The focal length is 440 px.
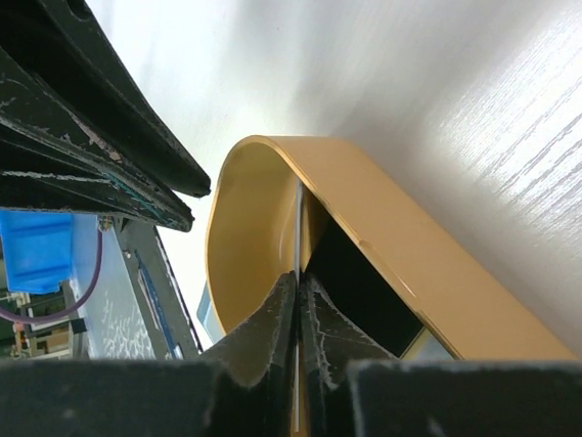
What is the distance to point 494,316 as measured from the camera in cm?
11.6

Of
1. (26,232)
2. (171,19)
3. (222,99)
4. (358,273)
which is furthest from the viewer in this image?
(26,232)

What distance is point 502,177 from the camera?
0.131 meters

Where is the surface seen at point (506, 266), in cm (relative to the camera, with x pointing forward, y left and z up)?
(13.3, -6.6, -1.5)

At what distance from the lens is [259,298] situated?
8.62 inches

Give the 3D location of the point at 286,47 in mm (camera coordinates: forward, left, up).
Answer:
(215, 2, 82)

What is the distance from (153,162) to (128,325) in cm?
42.6

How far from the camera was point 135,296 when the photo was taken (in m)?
0.496

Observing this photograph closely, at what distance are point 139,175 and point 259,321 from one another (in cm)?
8.2

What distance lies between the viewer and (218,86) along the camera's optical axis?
0.917 feet

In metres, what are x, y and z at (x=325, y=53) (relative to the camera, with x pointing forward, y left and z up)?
(0.192, -0.015, 0.071)

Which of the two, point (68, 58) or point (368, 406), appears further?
point (68, 58)

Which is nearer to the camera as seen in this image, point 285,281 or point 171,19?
point 285,281

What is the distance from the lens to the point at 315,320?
0.322 feet

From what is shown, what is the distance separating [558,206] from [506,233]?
17mm

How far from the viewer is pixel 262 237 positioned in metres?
0.218

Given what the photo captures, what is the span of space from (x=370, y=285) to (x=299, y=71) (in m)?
0.108

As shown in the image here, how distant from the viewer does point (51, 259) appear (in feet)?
2.803

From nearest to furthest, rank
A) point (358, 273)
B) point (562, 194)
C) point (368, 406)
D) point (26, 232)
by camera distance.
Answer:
point (368, 406)
point (562, 194)
point (358, 273)
point (26, 232)

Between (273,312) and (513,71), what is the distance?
96 mm

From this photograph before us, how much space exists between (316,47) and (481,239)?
0.112 meters

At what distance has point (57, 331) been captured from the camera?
4.224m

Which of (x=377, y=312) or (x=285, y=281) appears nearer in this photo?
(x=285, y=281)
